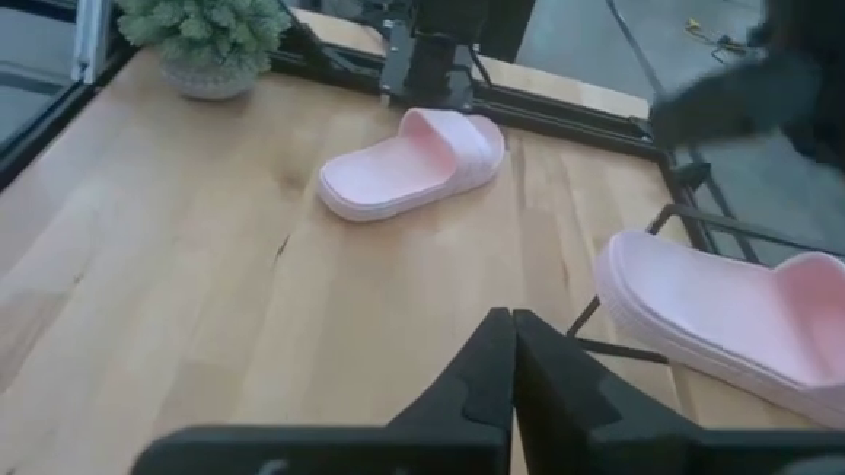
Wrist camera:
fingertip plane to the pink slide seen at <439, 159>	43.3 centimetres
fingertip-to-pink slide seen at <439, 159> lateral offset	left 3.9 centimetres
